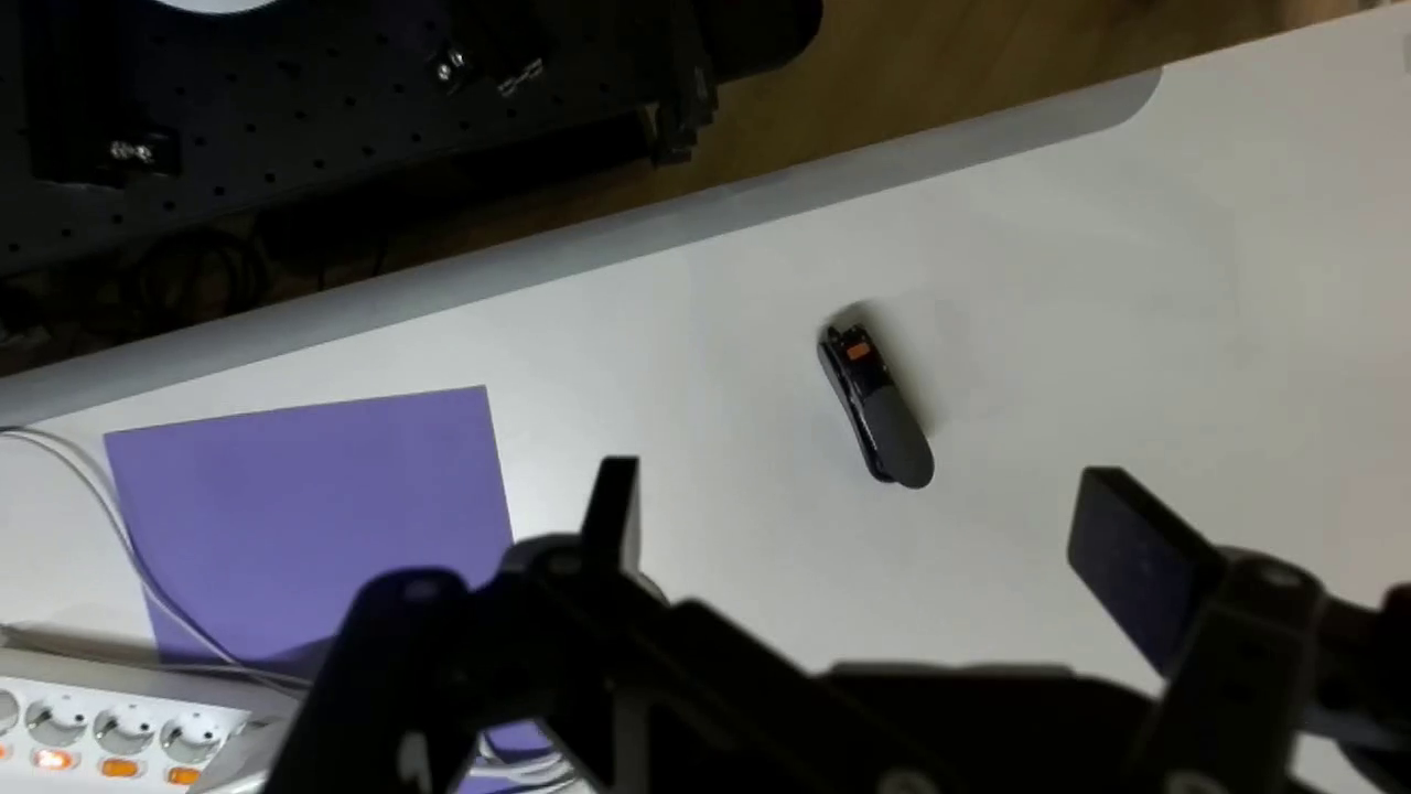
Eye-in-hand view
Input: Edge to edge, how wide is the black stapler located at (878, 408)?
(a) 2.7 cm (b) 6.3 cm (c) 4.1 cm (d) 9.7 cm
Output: (c)
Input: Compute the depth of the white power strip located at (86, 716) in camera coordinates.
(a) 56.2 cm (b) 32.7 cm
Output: (a)
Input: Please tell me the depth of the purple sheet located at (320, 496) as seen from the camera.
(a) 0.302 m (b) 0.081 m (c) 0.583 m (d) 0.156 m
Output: (c)
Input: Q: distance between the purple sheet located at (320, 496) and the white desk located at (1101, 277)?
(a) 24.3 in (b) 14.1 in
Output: (a)
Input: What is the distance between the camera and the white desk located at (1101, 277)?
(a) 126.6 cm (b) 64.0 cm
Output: (b)
